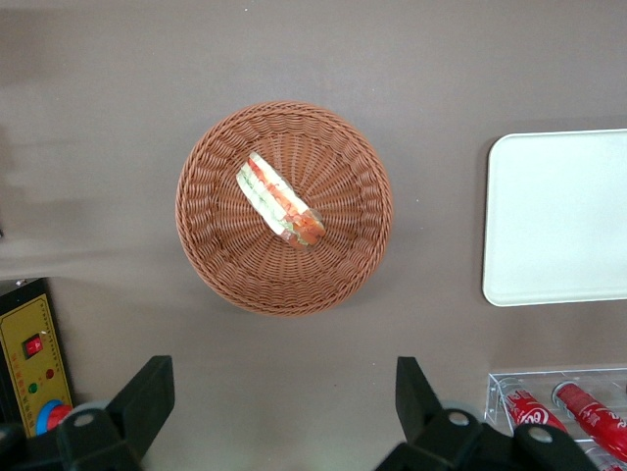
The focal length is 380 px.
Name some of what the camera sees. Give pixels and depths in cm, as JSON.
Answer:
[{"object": "tray", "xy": [558, 217], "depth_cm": 58.0}, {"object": "sandwich", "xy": [279, 199], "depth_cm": 45.9}]

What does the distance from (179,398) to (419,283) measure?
0.437 metres

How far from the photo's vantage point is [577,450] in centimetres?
9.1

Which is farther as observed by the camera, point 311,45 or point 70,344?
point 70,344

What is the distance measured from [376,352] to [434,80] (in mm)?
423

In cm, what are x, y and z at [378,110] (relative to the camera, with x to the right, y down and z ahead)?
(8.9, -18.6, 54.1)

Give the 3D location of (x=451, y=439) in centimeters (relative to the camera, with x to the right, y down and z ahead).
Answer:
(3.4, 5.0, 9.6)

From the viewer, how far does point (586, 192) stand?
573 millimetres

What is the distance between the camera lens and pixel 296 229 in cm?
45.4

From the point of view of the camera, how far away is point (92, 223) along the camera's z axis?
22.12 inches

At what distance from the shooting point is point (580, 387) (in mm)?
641

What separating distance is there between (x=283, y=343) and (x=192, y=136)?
0.345 m

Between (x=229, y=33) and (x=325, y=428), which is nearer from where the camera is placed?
(x=229, y=33)

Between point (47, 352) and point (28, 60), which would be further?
point (47, 352)

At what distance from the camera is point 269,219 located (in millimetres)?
453

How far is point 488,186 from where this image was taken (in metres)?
0.566

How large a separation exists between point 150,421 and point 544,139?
2.020 ft

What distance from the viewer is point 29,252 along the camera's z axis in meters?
0.568
